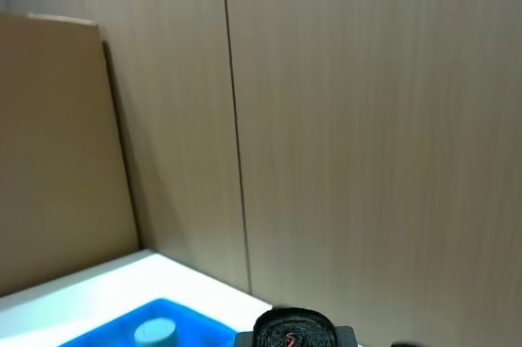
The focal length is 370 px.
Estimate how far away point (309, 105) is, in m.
0.498
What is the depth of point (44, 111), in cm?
73.8
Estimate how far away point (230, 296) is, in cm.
70.0
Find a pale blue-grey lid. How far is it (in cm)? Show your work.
Pixel: (156, 337)
Edges: (135, 336), (176, 336)
Span in the image = 176 - 135 = 41 px
Actual span ≈ 4.9 cm
Distance = focal length * actual span / span in the image = 370 * 4.9 / 41 = 44.2 cm
